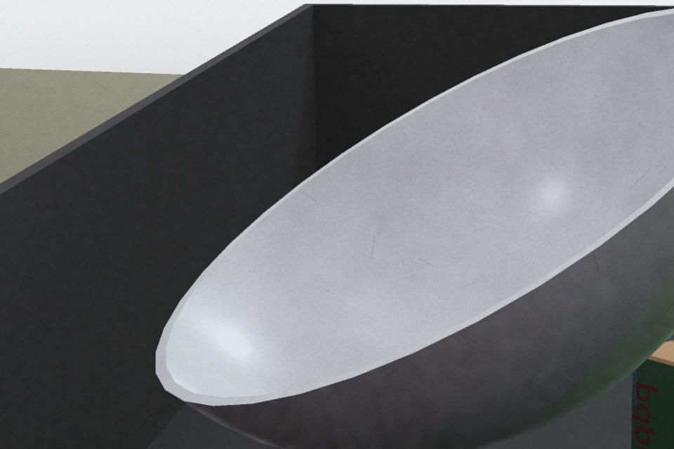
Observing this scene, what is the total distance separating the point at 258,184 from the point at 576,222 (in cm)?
29.5

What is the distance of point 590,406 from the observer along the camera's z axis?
2.293ft

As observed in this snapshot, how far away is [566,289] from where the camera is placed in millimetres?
402

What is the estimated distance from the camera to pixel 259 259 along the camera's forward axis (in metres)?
0.54

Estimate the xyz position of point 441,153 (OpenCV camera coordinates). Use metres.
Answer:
(0.030, -0.021, 0.557)

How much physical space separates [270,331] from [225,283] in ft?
0.06

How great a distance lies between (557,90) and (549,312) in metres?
0.15

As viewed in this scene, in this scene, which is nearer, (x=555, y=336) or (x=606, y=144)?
(x=555, y=336)

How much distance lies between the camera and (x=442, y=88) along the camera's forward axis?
902 mm

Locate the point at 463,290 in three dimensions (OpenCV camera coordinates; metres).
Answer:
(0.035, 0.019, 0.540)

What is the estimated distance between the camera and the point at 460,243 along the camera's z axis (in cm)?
54.8

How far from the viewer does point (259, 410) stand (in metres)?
0.43

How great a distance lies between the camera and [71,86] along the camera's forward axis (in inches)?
218.38

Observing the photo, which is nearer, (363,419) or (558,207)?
(363,419)

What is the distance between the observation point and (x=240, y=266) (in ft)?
1.76

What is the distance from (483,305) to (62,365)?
0.13 m

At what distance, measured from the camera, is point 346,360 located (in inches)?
20.66

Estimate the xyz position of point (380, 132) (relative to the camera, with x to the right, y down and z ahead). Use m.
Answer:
(0.013, -0.027, 0.559)

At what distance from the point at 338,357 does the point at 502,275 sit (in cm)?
5.2

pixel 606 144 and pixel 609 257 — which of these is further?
pixel 606 144

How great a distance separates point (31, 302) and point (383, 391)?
0.565ft
